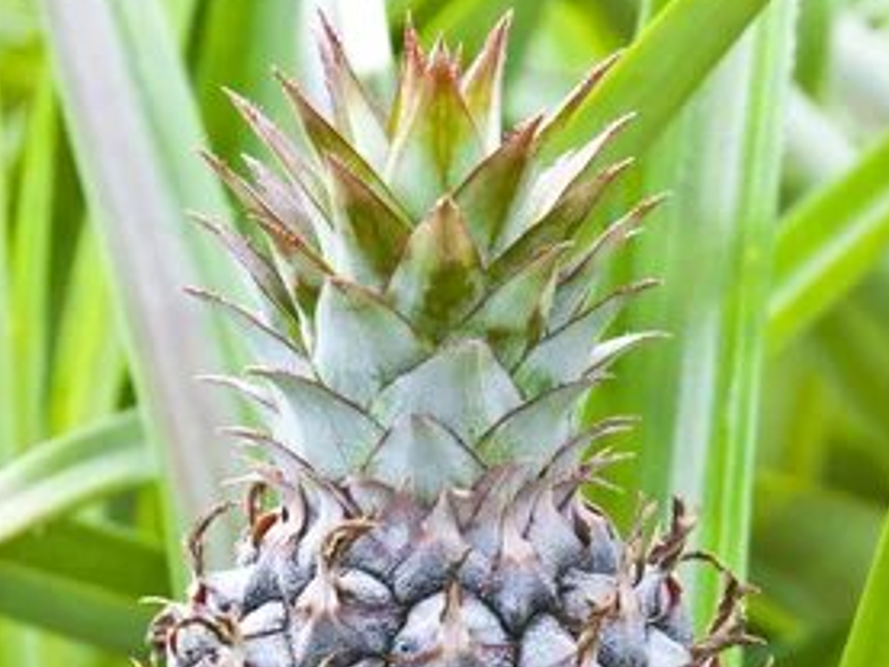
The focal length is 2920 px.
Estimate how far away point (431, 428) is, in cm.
51.9
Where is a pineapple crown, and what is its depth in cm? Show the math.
Position in the image: (425, 274)
Opposite edges: (412, 30), (438, 492)
Span in the image = sqrt((438 - 412)**2 + (492 - 30)**2) = 463 px
True span ~ 8.4 cm
Depth = focal length * true span / span in the image = 2920 * 8.4 / 463 = 53.0 cm
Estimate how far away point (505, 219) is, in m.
0.528
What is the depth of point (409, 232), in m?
0.518
